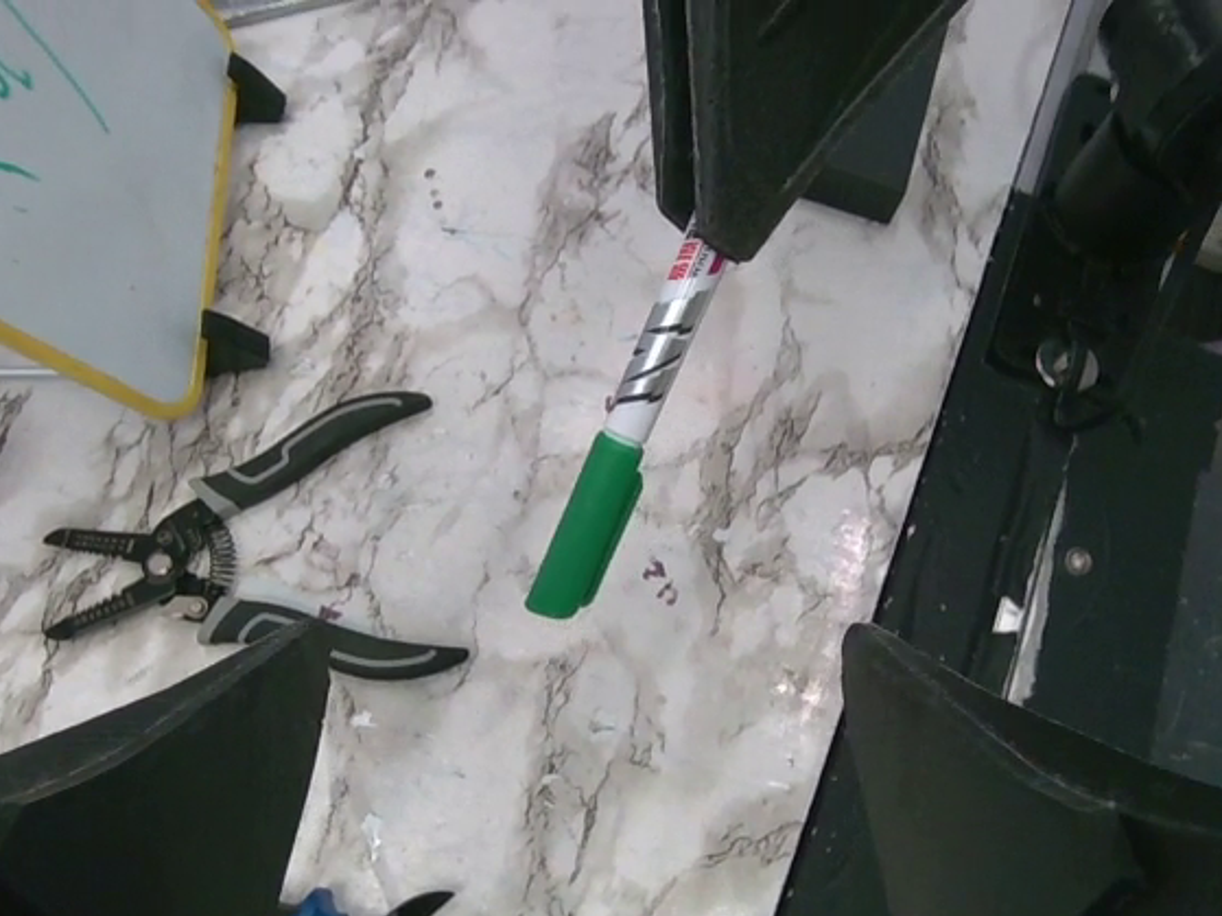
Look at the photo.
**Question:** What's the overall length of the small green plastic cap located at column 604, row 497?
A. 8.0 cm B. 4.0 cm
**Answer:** B.

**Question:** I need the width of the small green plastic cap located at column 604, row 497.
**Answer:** 1.3 cm.

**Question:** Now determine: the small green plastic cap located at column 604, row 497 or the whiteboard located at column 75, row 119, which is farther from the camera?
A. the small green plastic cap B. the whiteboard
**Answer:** B.

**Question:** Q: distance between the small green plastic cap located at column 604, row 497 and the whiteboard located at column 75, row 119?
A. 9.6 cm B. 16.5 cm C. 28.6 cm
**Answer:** C.

